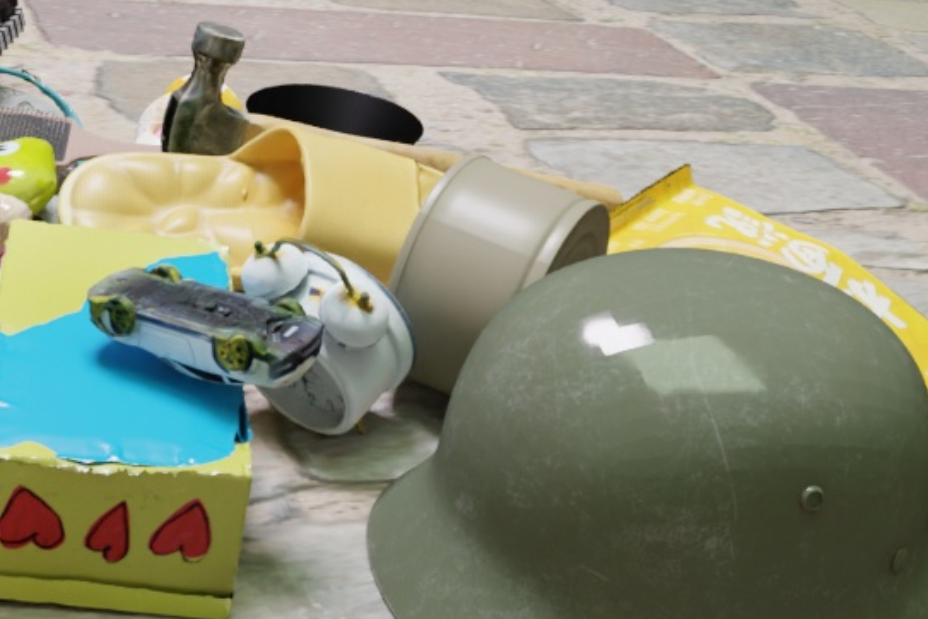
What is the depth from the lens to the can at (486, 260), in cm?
83.0
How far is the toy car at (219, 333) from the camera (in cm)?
68.3
